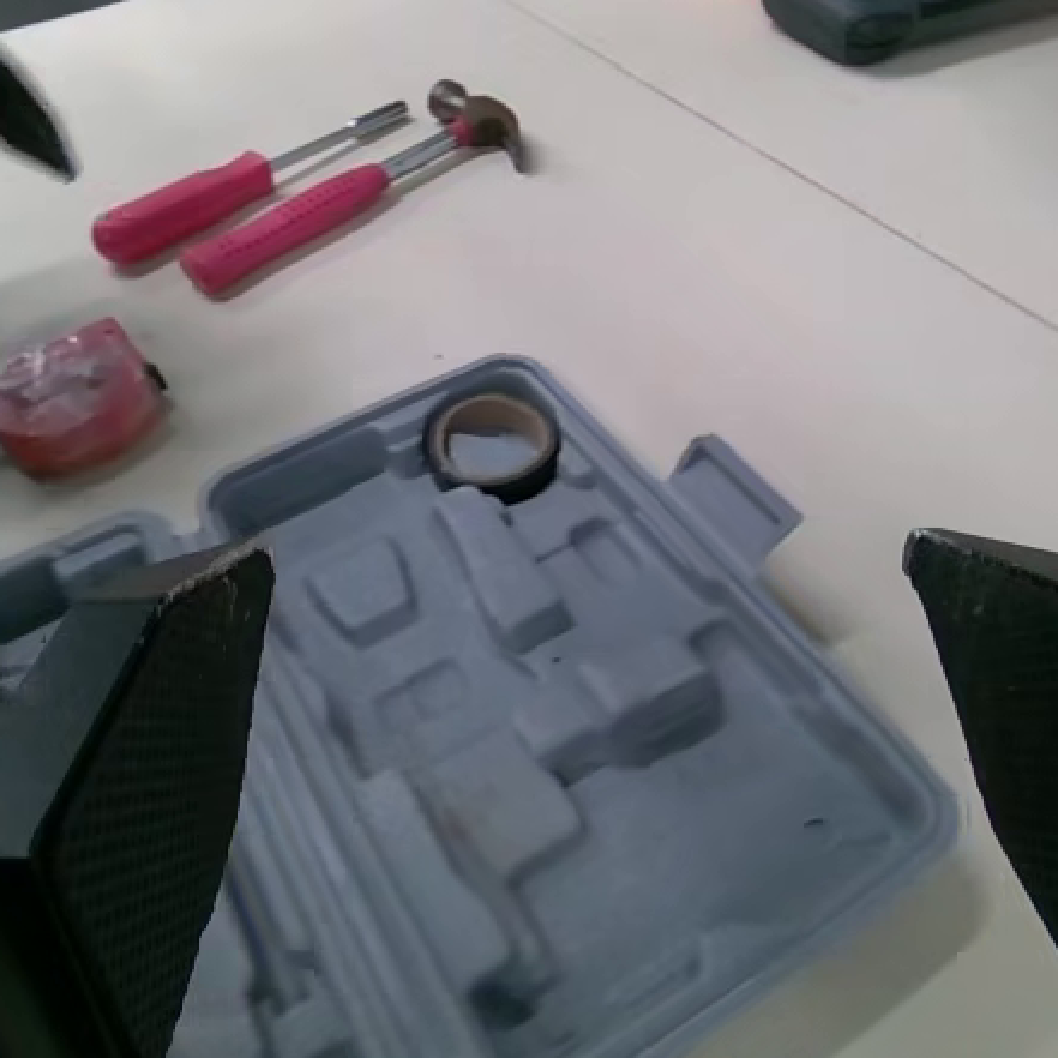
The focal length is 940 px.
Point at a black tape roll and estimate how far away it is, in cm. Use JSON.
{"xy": [483, 411], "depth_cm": 30.7}
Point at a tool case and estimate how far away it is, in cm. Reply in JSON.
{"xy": [567, 800], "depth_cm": 21.9}
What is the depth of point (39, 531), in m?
0.310
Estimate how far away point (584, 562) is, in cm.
26.7
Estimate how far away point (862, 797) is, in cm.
21.4
